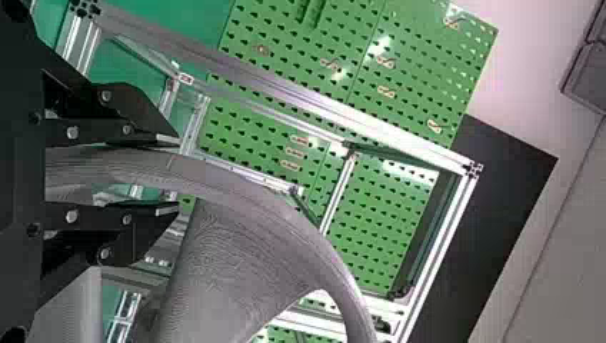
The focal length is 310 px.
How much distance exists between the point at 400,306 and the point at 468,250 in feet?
4.28

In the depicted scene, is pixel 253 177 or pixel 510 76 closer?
pixel 253 177

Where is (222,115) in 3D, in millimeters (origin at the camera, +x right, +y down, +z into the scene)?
(-284, -209, 1095)

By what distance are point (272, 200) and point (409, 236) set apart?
129.2 centimetres

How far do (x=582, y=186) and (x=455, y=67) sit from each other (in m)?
1.01

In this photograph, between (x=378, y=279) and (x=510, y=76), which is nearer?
(x=378, y=279)

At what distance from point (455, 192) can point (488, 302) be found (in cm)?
158.7

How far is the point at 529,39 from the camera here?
55.85 inches

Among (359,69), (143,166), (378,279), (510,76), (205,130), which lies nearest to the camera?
(143,166)

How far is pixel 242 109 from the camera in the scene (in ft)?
3.63

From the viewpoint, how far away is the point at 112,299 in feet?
2.88

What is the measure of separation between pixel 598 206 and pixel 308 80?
5.080 ft

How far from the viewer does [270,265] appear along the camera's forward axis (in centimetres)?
17.4

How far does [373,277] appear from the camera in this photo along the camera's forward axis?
132.1 centimetres

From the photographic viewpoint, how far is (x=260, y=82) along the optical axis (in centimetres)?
30.3

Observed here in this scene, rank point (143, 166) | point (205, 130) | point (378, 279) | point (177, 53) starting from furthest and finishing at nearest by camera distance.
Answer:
point (378, 279) > point (205, 130) > point (177, 53) > point (143, 166)

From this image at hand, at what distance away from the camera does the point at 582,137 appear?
1.56 m

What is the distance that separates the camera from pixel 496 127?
1.41 metres

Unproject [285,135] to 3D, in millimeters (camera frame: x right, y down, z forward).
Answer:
(-63, -145, 1154)

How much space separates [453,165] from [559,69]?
1.62 m

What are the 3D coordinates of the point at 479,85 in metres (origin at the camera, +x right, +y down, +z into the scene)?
(0.812, -0.407, 1.402)

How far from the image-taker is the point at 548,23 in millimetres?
1424

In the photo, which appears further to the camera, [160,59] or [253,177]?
[253,177]
